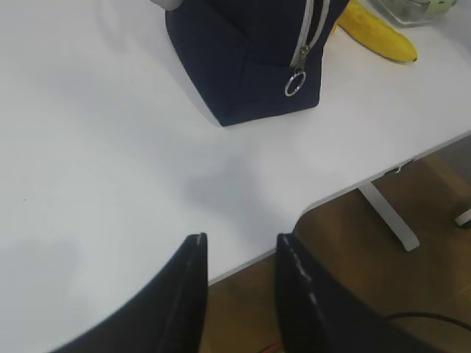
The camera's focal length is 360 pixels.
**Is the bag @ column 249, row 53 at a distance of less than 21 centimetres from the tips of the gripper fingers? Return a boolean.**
false

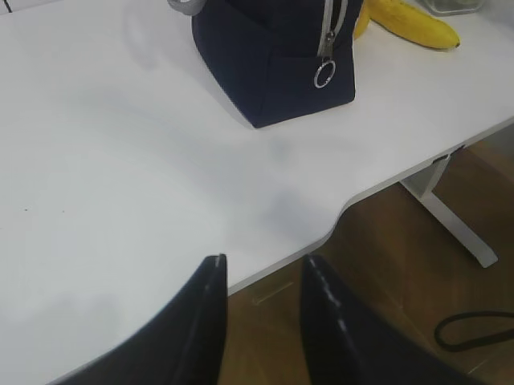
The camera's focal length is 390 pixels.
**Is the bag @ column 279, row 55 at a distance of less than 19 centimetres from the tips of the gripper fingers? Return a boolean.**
false

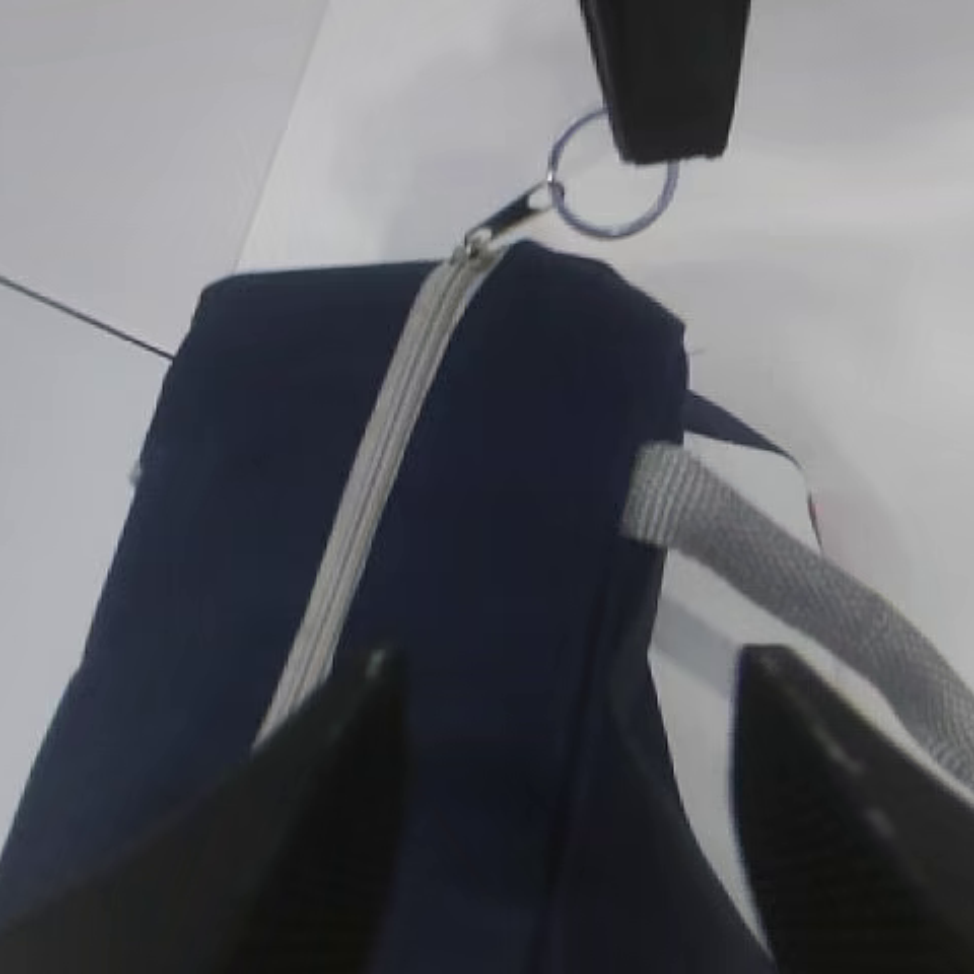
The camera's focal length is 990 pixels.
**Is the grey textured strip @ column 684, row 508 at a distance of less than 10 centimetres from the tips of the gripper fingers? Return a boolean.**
true

